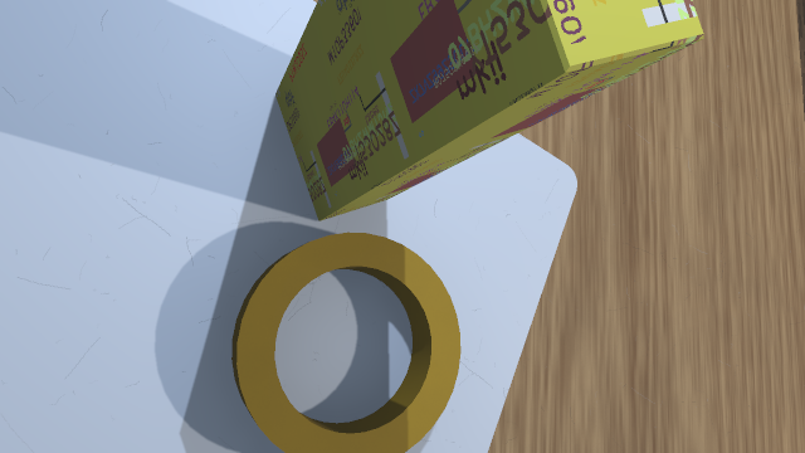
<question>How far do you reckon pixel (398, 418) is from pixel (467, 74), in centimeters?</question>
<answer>18.0 cm.</answer>
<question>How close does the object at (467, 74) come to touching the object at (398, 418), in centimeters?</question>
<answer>1.0 cm.</answer>
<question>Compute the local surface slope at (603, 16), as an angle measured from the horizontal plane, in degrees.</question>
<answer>0 deg.</answer>
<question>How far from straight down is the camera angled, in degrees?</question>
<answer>24 deg.</answer>
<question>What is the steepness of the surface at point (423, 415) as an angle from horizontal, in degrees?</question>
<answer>0 deg.</answer>
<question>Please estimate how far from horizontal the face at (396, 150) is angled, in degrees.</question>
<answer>90 deg.</answer>
